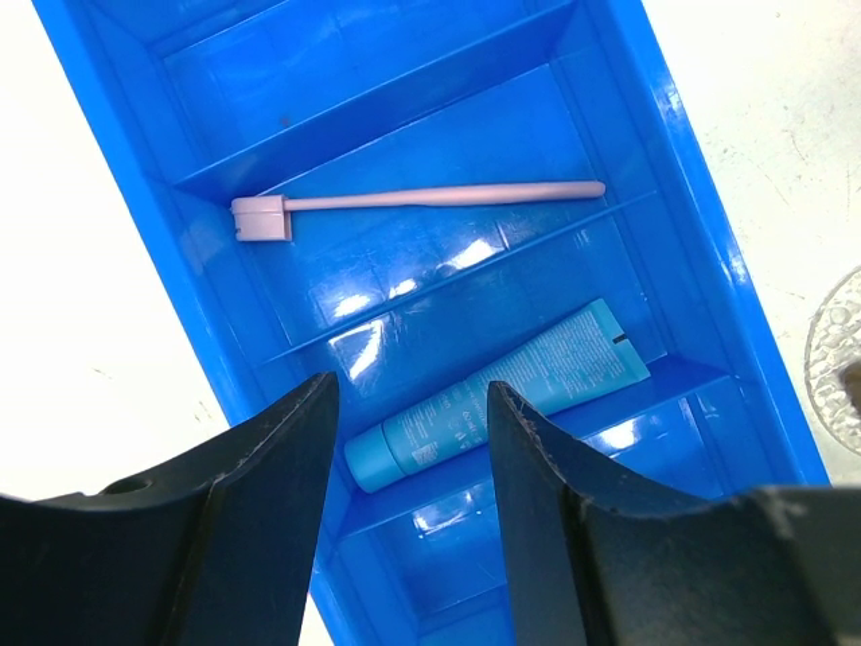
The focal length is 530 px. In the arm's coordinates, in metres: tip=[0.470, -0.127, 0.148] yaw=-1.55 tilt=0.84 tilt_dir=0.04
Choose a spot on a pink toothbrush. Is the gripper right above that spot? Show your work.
Pink toothbrush: at (261, 216)
Spot straight below the gripper: (426, 351)
Gap right in the image ≈ -0.080 m
Gap up in the image ≈ 0.066 m
Image right, in the arm's axes = (cos(yaw), sin(yaw)) = (cos(-1.55), sin(-1.55)) = (0.021, -1.000)
Image up, in the arm's axes = (-sin(yaw), cos(yaw)) = (1.000, 0.021)
Move = gap right × image right + gap up × image up = -0.080 × (0.021, -1.000) + 0.066 × (1.000, 0.021) = (0.064, 0.081) m
Goal = tip + move = (0.470, -0.127) + (0.064, 0.081) = (0.534, -0.046) m
Length of the move = √(0.064² + 0.081²) = 0.103 m
Lined up (within 0.02 m)? 0.103 ≥ 0.02, so no
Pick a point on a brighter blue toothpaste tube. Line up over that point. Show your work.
Brighter blue toothpaste tube: at (584, 357)
Spot straight below the gripper: (426, 351)
Gap right in the image ≈ 0.077 m
Gap up in the image ≈ -0.001 m
Image right, in the arm's axes = (cos(yaw), sin(yaw)) = (cos(-1.55), sin(-1.55)) = (0.021, -1.000)
Image up, in the arm's axes = (-sin(yaw), cos(yaw)) = (1.000, 0.021)
Move = gap right × image right + gap up × image up = 0.077 × (0.021, -1.000) + (-0.001) × (1.000, 0.021) = (0.001, -0.077) m
Goal = tip + move = (0.470, -0.127) + (0.001, -0.077) = (0.471, -0.204) m
Length of the move = √(0.001² + (-0.077)²) = 0.077 m
Lined up before moving (within 0.02 m)? 0.077 ≥ 0.02, so no
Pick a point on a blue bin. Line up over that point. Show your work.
Blue bin: at (217, 101)
Spot straight below the gripper: (426, 351)
Gap right in the image ≈ -0.107 m
Gap up in the image ≈ 0.126 m
Image right, in the arm's axes = (cos(yaw), sin(yaw)) = (cos(-1.55), sin(-1.55)) = (0.021, -1.000)
Image up, in the arm's axes = (-sin(yaw), cos(yaw)) = (1.000, 0.021)
Move = gap right × image right + gap up × image up = -0.107 × (0.021, -1.000) + 0.126 × (1.000, 0.021) = (0.124, 0.110) m
Goal = tip + move = (0.470, -0.127) + (0.124, 0.110) = (0.594, -0.017) m
Length of the move = √(0.124² + 0.110²) = 0.166 m
Lined up before moving (within 0.02 m)? 0.166 ≥ 0.02, so no
